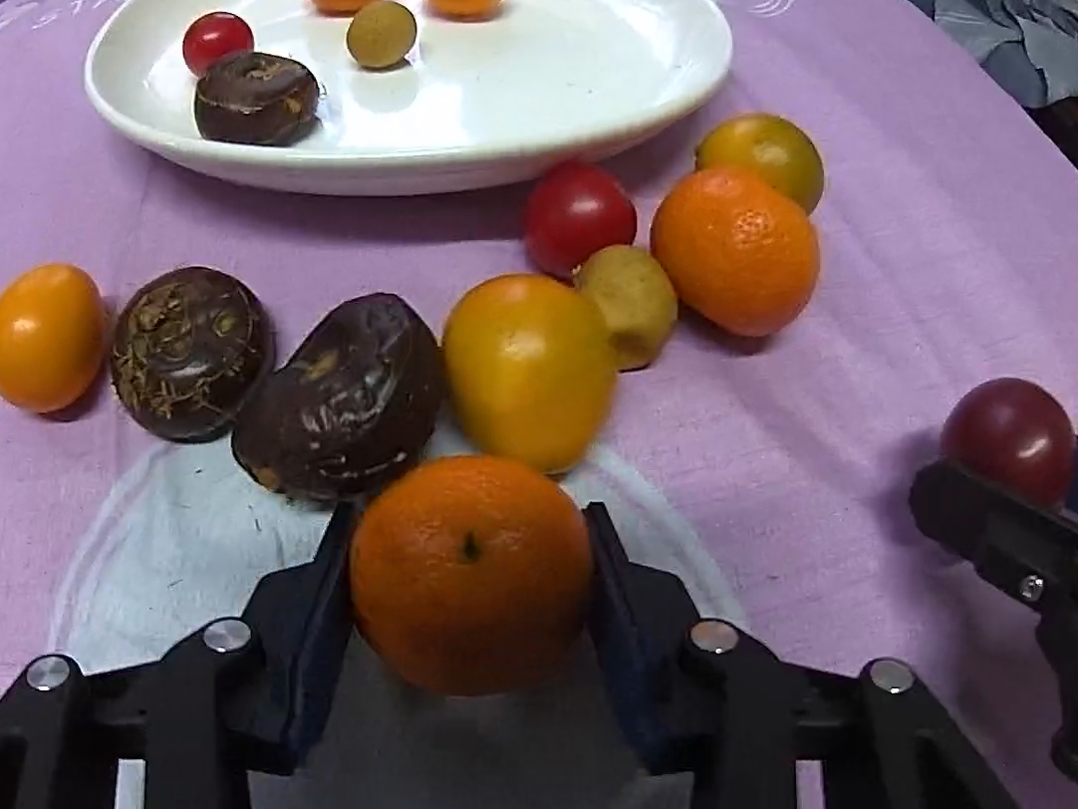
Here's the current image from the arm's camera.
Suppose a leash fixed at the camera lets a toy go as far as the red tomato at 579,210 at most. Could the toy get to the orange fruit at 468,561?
yes
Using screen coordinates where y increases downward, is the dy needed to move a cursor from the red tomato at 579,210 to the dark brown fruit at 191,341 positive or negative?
positive
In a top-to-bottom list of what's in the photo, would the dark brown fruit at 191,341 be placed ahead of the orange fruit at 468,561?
yes
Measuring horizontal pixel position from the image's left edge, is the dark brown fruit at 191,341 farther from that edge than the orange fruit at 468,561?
no
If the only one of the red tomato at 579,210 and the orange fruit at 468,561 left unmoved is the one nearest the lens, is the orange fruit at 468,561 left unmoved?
yes
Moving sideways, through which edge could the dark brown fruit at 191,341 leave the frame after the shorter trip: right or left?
left
